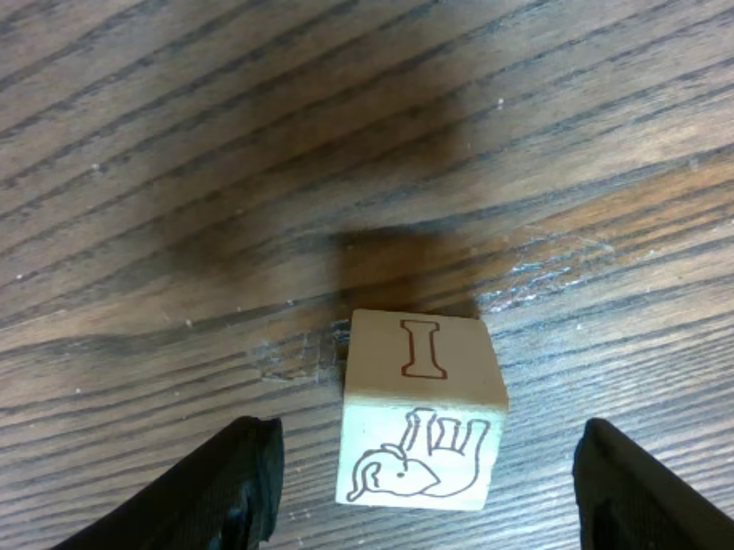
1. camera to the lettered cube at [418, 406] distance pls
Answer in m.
About 0.093 m
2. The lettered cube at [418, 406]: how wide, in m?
About 0.030 m
